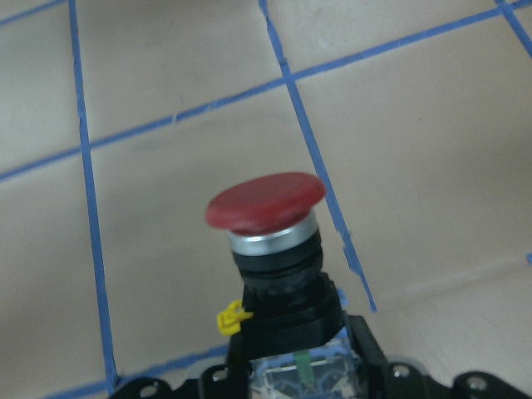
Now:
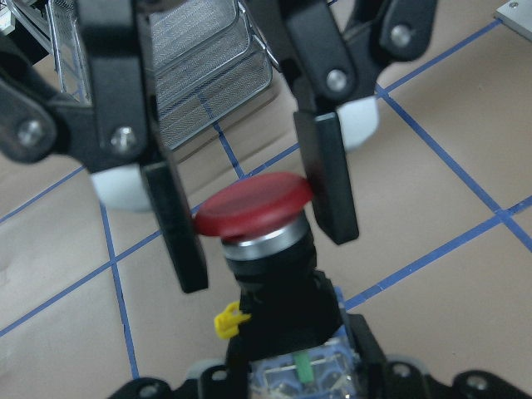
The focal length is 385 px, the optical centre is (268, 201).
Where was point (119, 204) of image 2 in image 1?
moved
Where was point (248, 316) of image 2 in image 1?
moved
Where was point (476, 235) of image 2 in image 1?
[472, 25]
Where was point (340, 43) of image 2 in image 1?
moved
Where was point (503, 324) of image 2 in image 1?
[475, 102]
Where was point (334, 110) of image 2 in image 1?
moved
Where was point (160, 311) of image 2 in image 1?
[119, 54]
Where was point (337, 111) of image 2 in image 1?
moved
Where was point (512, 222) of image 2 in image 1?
[510, 18]
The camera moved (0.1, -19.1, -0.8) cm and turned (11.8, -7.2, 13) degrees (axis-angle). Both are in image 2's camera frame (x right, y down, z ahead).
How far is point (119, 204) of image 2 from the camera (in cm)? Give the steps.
Same point in image 1: it moved, so can't triangulate
Estimated depth ≈ 9.9 cm
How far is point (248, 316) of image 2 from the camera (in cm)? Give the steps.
Same point in image 1: it moved, so can't triangulate
Estimated depth ≈ 12.7 cm
